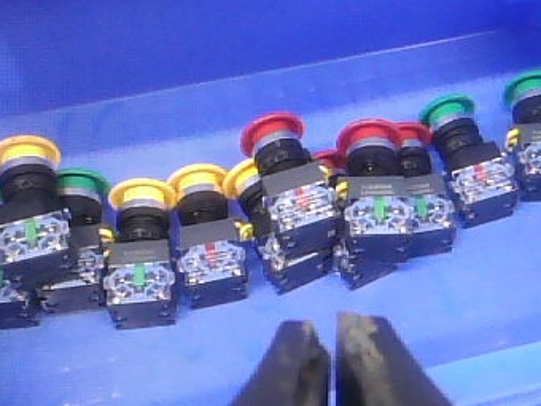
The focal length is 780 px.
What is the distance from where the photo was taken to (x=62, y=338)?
1.423 feet

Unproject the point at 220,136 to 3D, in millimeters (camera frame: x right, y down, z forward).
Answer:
(-32, -43, 510)

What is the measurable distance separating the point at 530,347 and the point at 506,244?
8.45 inches

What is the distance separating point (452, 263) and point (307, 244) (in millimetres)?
91

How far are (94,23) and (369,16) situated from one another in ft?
0.581

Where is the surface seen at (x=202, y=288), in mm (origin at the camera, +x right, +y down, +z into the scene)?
(-36, 46, 424)

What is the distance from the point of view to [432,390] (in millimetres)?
95

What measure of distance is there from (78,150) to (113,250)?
4.24 inches

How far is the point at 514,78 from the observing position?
484mm

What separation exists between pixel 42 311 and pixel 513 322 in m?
0.258

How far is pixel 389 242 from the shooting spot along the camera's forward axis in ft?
1.321

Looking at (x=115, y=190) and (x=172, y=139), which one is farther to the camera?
(x=172, y=139)

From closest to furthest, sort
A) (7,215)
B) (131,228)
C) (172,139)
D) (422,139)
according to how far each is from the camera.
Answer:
(7,215) < (131,228) < (422,139) < (172,139)

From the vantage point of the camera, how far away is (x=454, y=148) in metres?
0.461

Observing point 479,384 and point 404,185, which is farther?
point 404,185

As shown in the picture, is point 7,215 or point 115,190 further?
point 115,190

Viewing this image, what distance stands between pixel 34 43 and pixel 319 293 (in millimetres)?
229

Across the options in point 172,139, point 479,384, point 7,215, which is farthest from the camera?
point 172,139

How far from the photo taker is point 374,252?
0.409m

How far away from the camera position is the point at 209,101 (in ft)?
1.731

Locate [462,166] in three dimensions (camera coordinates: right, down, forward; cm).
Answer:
(11.2, -2.1, 45.0)

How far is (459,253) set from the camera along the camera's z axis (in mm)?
447

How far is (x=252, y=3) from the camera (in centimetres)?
49.0
